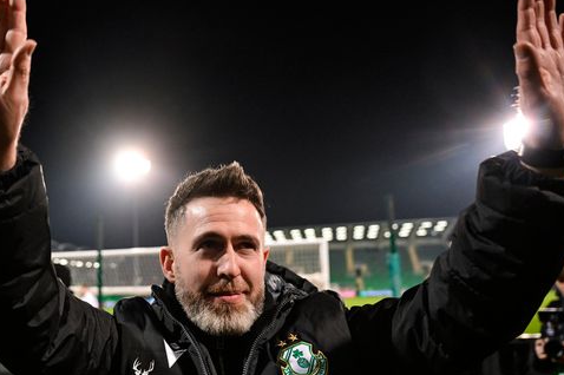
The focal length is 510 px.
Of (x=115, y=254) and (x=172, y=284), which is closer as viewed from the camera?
(x=172, y=284)

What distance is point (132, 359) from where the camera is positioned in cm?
182

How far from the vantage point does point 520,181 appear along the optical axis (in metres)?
1.61

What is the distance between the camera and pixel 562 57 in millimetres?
1718

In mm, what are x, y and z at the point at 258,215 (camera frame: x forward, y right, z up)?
(2169, -99, -119)

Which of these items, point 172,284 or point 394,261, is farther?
point 394,261

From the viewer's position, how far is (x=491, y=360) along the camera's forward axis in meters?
9.02

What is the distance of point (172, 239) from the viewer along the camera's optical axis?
216 centimetres

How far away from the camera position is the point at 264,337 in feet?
6.13

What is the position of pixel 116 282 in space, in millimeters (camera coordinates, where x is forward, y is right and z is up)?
(16022, -5331, -3056)

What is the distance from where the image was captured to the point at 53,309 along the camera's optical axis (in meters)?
1.59

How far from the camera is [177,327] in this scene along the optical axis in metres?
1.90

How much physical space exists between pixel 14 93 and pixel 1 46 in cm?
24

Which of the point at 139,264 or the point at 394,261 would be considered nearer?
the point at 394,261

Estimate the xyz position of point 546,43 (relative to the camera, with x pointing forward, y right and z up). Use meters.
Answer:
(1.74, 0.86, 0.47)

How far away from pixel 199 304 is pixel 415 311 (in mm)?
790

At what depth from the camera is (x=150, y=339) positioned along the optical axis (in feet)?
6.13

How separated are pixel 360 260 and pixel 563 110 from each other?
1712cm

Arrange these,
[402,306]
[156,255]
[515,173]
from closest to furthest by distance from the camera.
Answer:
1. [515,173]
2. [402,306]
3. [156,255]

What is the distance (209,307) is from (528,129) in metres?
1.24

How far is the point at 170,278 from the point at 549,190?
4.78 feet

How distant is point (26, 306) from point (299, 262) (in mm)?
13586

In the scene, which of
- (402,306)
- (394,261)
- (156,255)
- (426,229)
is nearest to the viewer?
(402,306)
